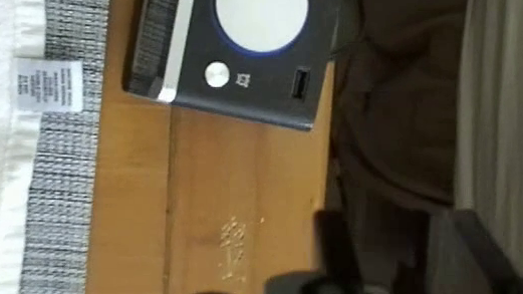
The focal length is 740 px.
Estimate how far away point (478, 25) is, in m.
0.708
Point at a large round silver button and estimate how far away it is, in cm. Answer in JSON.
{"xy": [263, 3], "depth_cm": 30.6}
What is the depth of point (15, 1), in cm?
34.4
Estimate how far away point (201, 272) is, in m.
0.395
